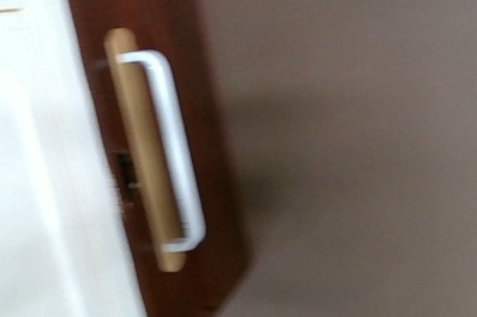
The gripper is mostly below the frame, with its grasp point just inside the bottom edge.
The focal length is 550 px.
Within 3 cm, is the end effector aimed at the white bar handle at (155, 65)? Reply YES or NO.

NO

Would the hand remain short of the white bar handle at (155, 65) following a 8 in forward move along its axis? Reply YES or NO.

YES

